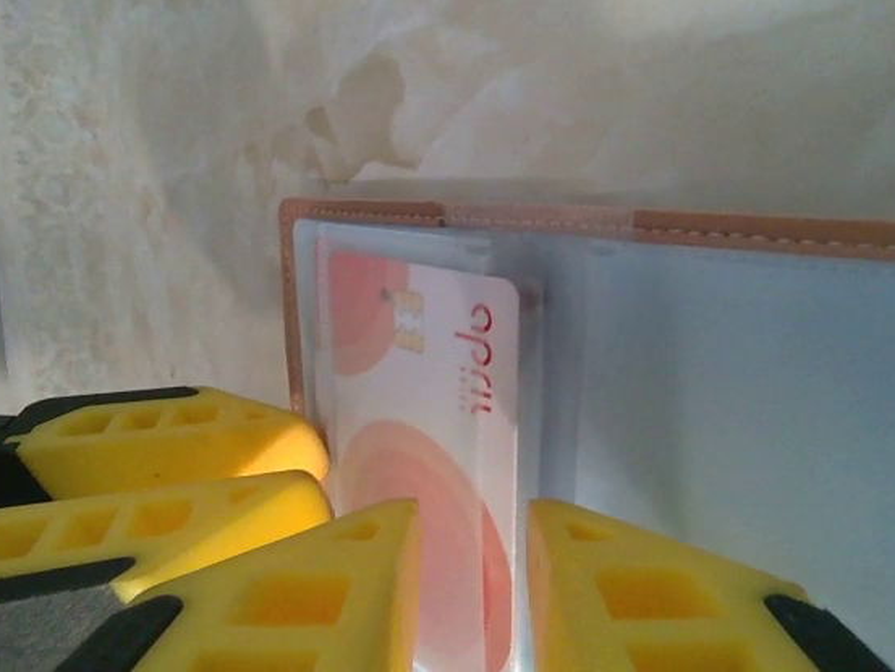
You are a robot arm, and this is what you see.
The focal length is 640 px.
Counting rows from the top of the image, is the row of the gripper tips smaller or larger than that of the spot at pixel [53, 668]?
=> smaller
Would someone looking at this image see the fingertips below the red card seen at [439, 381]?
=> yes
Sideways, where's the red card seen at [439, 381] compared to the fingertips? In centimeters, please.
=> 0.7 left
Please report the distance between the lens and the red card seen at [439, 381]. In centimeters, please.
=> 12.3
